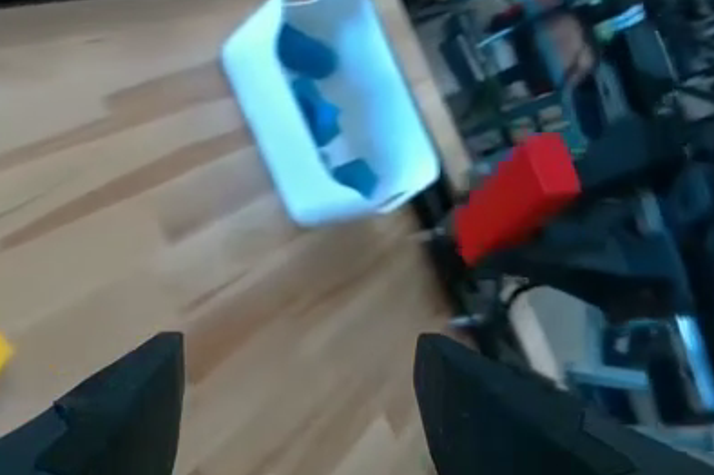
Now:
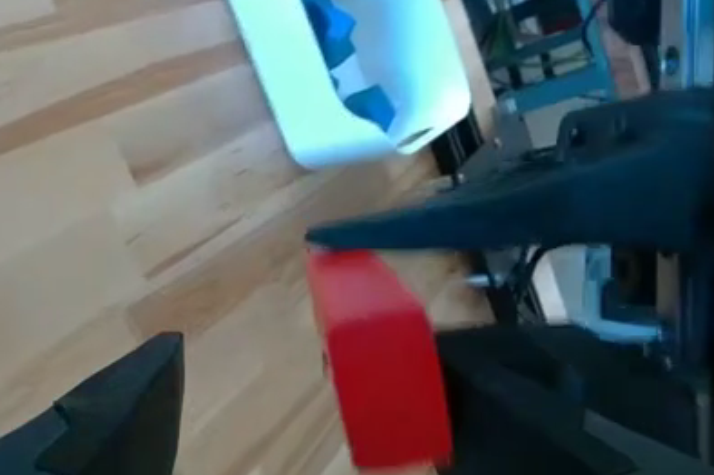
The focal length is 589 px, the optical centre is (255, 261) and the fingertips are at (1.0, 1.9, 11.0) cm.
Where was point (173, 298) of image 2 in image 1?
[199, 331]
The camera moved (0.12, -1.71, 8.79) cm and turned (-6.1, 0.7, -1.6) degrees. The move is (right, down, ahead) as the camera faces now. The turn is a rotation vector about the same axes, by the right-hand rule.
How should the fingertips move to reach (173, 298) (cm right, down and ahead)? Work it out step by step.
Match in image 1: (199, 331)
Lens distortion: small
With the camera's turn undone = (199, 331) rotated by (6.1, -0.7, 1.6) degrees = (191, 266)
Disparity in y = 266 - 298 = -32 px
Pixels from centre = 266 - 261 = 5 px
Depth = (focal length × move down - pixels from centre × move ahead) / disparity = (589 × (-1.71) - 5 × 8.79) / (-32) = (-1007.19 - 43.95) / (-32) = -1051.14 / (-32) = 32.8 cm
Right of the camera = (x - centre x) × depth / focal length = (173 - 255) × 32.8 / 589 = -4.6 cm
Down from the camera = (y - centre y) × depth / focal length = (298 - 261) × 32.8 / 589 = 2.1 cm
From the fingertips = (right, down, depth) - fingertips = (-4.6, 2.1, 32.8) - (1.0, 1.9, 11.0) = (-5.6, 0.2, 21.8) cm
Would closing now pinch that exact spot? no
